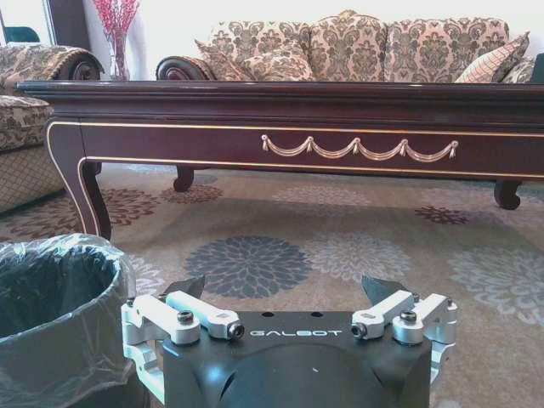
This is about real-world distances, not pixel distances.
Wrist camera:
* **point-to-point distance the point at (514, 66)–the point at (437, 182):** 2.4 ft
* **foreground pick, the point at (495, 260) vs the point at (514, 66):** the point at (495, 260)
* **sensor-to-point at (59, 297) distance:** 1.6 ft
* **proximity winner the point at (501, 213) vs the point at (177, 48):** the point at (501, 213)
